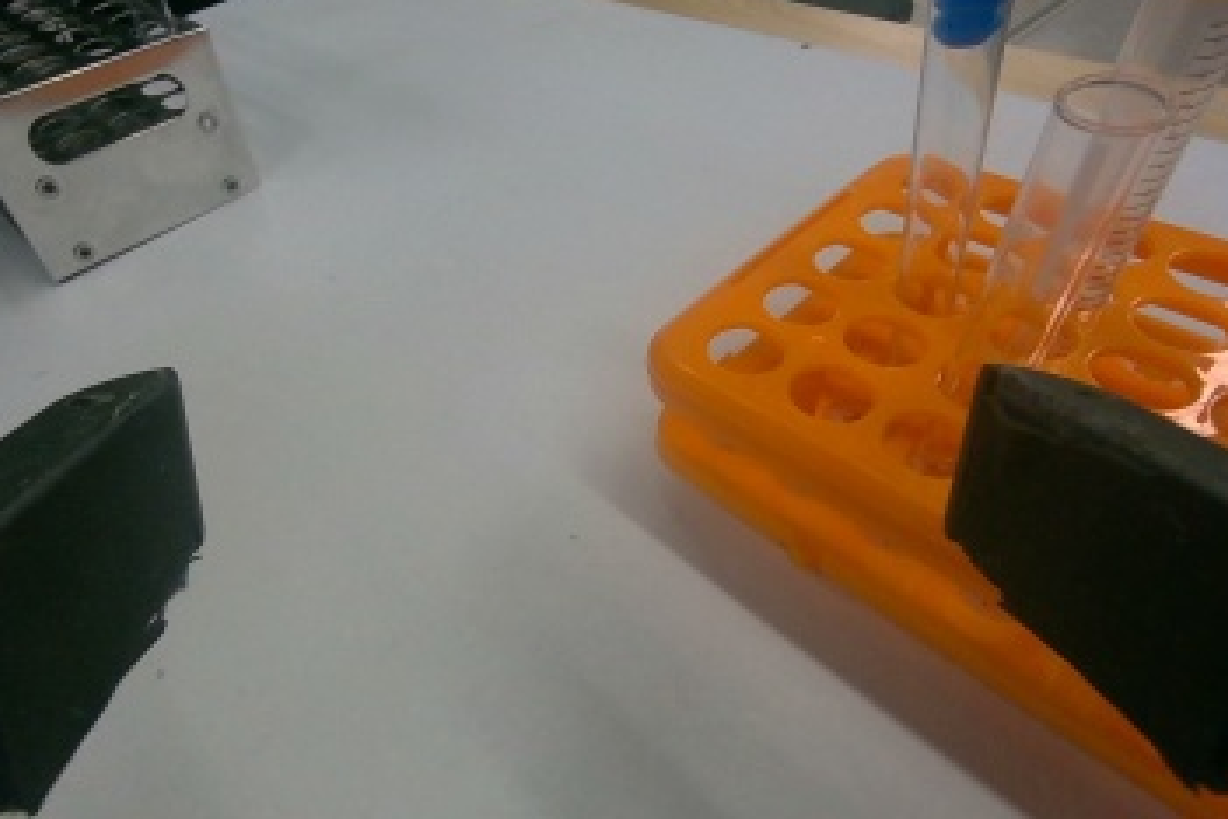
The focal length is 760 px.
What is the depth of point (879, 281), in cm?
19.0
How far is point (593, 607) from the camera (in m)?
0.190
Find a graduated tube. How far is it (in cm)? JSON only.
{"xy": [1114, 110], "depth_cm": 14.2}
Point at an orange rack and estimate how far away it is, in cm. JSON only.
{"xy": [809, 428], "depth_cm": 16.0}
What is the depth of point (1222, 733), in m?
0.060
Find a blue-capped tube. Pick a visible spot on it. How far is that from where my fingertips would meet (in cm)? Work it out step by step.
Where the fingertips would meet: at (576, 457), depth ≈ 11.2 cm
Blue-capped tube: at (956, 61), depth ≈ 15.0 cm
Forward = object depth - fingertip depth = 15.0 - 11.2 = 3.8 cm
Right of the fingertips ≈ 7.9 cm
Down from the fingertips ≈ -7.6 cm
Straight-line distance = √(forward² + right² + down²) = √(3.8² + 7.9² + (-7.6)²) = 11.6 cm
